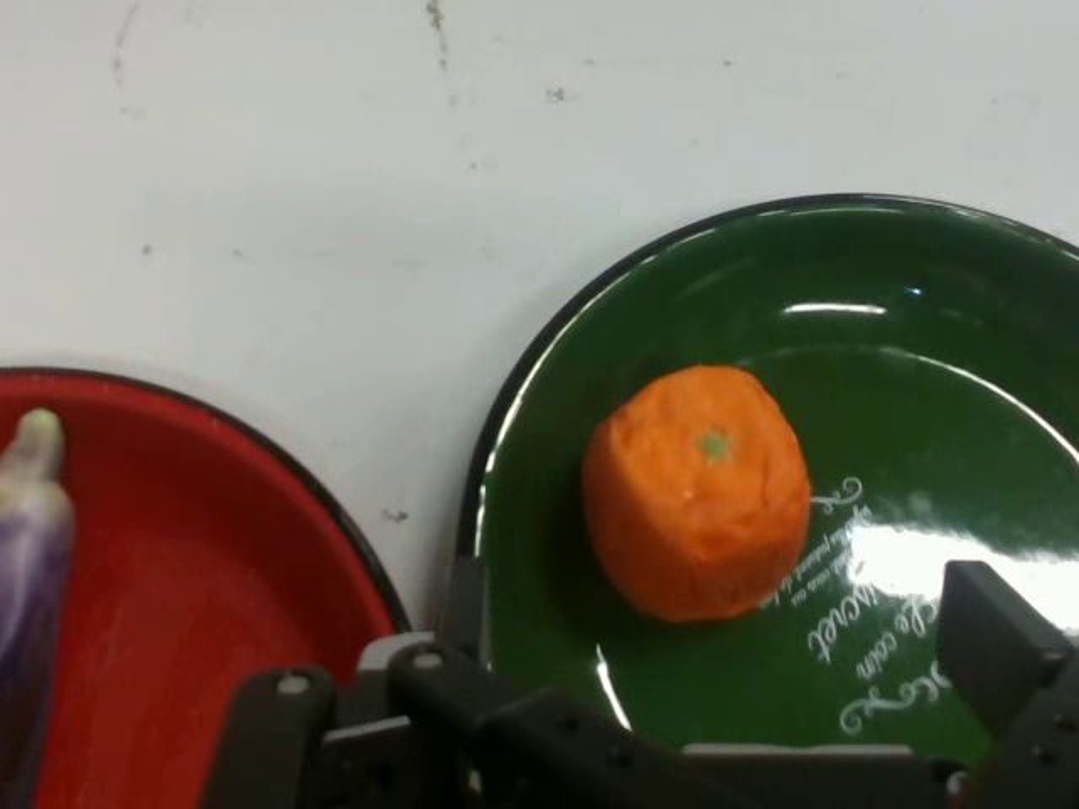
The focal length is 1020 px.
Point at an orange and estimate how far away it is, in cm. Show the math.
Location: (697, 492)
Edges: (662, 376), (730, 618)
Apparent size = √((730 − 662)² + (618 − 376)²) = 251 px
True size ≈ 6.5 cm
Depth = focal length × true size ÷ apparent size = 1020 × 6.5 ÷ 251 = 26.4 cm
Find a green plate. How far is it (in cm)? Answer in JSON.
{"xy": [557, 489], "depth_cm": 28.4}
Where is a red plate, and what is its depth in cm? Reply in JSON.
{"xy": [186, 626], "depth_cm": 28.0}
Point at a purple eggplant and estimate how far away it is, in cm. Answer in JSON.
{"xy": [29, 538], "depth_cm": 26.2}
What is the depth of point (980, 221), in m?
0.295
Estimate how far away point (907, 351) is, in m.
0.308
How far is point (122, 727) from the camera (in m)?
0.272
